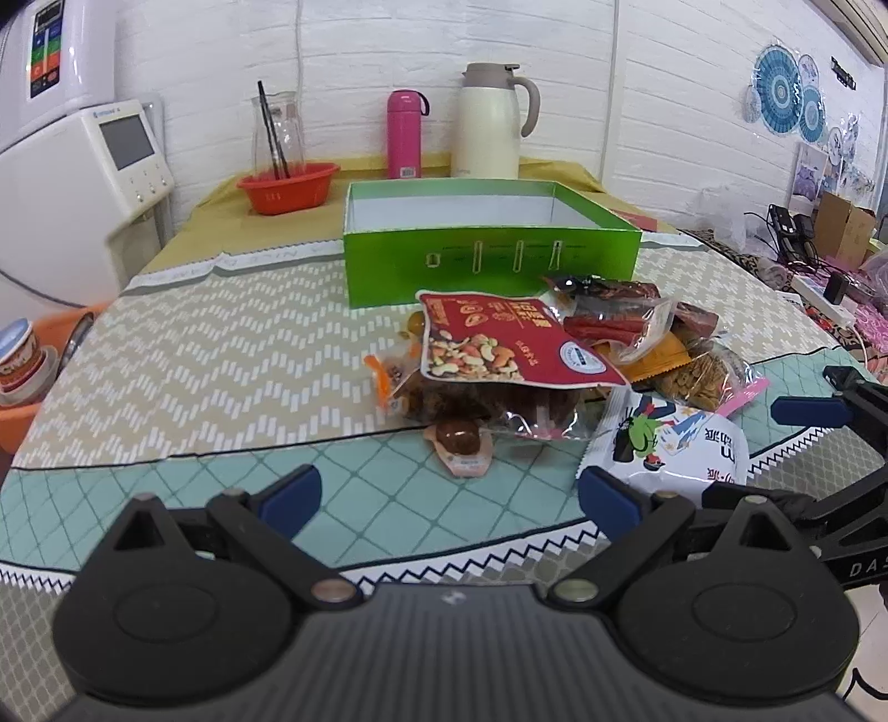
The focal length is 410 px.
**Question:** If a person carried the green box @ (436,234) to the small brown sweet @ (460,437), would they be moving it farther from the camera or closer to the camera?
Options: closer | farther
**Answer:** closer

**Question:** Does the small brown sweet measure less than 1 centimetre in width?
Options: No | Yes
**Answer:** No

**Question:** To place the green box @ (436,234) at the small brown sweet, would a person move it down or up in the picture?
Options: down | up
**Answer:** down

